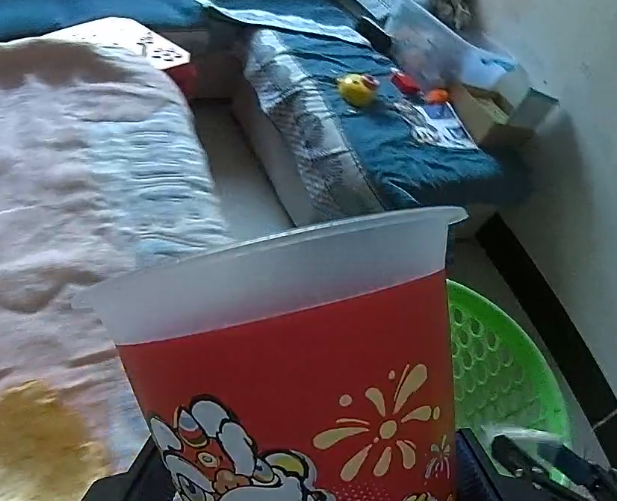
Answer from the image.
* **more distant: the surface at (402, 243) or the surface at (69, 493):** surface at (69, 493)
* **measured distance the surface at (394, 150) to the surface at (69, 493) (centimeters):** 109.2
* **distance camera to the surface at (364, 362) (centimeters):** 7.6
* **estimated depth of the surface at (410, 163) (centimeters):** 113.2
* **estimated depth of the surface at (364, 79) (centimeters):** 122.8
